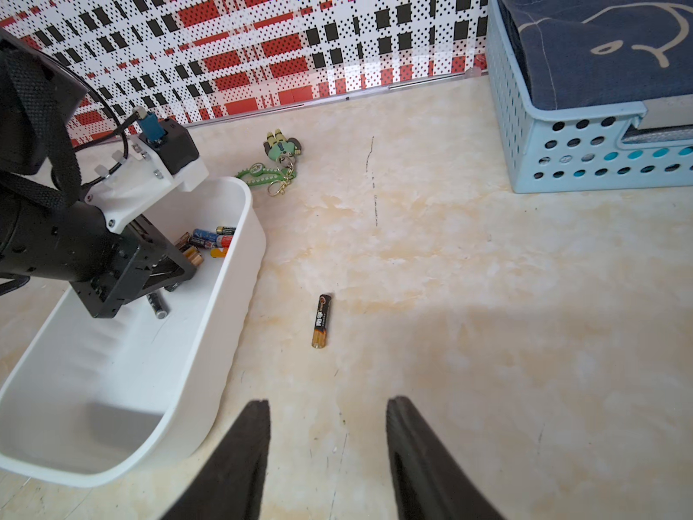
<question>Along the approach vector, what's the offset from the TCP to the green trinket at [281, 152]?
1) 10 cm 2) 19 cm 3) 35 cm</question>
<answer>3)</answer>
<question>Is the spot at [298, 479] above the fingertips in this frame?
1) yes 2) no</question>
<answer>2)</answer>
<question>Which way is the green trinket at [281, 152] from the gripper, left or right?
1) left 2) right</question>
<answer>1)</answer>
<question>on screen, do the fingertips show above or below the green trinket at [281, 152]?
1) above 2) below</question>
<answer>2)</answer>
